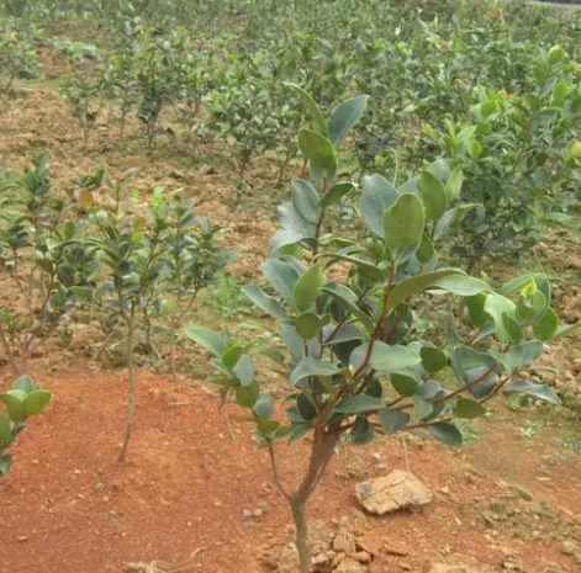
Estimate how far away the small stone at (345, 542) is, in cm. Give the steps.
Edge pixels: (344, 528), (344, 553)
Real size ≈ 8.1 cm
Apparent size = 553 − 528 = 25 px
Focal length ≈ 810 px
Distance = focal length × real size / apparent size = 810 × 8.1 / 25 = 262.4 cm
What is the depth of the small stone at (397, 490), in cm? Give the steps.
Edge pixels: (356, 500), (425, 484)
Real size ≈ 25.8 cm
Apparent size = √((425 − 356)² + (500 − 484)²) = 71 px
Distance = focal length × real size / apparent size = 810 × 25.8 / 71 = 294.3 cm
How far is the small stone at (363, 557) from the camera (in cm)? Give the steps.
Edge pixels: (352, 556), (371, 557)
Real size ≈ 6.3 cm
Apparent size = √((371 − 352)² + (557 − 556)²) = 19 px
Distance = focal length × real size / apparent size = 810 × 6.3 / 19 = 268.6 cm
